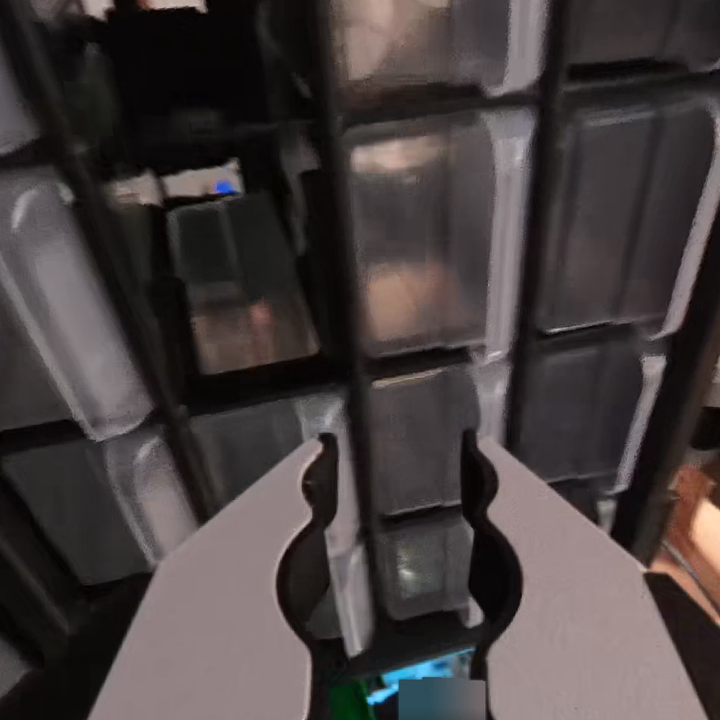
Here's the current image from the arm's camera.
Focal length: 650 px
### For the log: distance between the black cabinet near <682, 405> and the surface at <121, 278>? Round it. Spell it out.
Six inches

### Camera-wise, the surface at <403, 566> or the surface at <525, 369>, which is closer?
The surface at <525, 369>

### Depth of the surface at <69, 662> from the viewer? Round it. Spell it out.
Three inches

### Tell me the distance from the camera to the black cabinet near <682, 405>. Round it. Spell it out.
Seven inches

